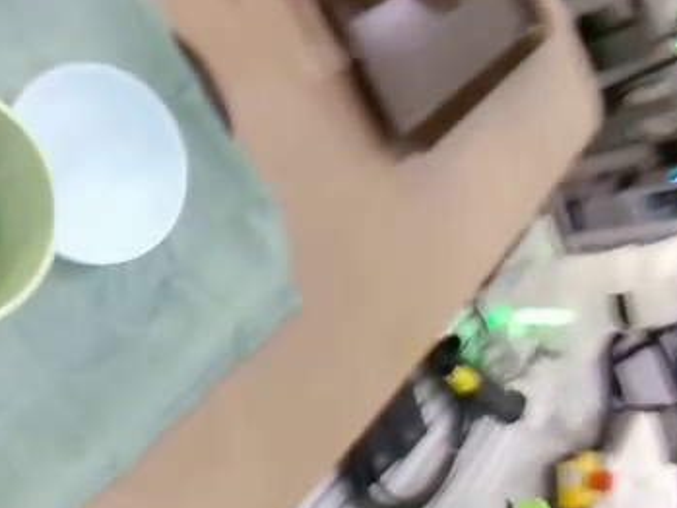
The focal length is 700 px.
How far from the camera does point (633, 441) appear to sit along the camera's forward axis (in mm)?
1190

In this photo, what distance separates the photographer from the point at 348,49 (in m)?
0.62

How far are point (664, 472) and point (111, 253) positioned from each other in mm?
1232

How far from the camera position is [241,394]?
0.49 metres

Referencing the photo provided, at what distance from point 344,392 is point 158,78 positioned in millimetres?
288

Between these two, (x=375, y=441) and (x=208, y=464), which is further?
(x=375, y=441)

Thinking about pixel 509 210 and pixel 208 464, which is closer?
pixel 208 464

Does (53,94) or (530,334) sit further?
(530,334)

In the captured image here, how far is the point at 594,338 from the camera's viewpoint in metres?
0.98

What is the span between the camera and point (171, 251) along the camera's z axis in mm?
451

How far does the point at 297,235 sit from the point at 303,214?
1.9 cm

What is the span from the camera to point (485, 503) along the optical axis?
95.3cm

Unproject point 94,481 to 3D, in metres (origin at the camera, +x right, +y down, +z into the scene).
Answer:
(-0.148, 0.137, 0.390)

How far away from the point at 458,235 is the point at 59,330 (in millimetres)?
434

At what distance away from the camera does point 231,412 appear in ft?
1.58

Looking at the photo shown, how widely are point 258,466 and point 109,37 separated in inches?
12.60

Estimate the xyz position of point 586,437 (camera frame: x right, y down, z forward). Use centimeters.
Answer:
(46.1, 32.8, 120.4)

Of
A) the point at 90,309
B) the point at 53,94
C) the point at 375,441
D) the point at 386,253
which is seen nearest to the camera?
the point at 53,94

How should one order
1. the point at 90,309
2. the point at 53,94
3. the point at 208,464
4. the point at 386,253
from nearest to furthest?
1. the point at 53,94
2. the point at 90,309
3. the point at 208,464
4. the point at 386,253

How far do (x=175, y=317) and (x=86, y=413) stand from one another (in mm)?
87

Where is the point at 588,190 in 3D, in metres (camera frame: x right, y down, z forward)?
(1.115, -0.292, 2.991)

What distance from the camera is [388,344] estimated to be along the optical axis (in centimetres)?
61.1

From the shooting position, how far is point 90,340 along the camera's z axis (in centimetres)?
40.2
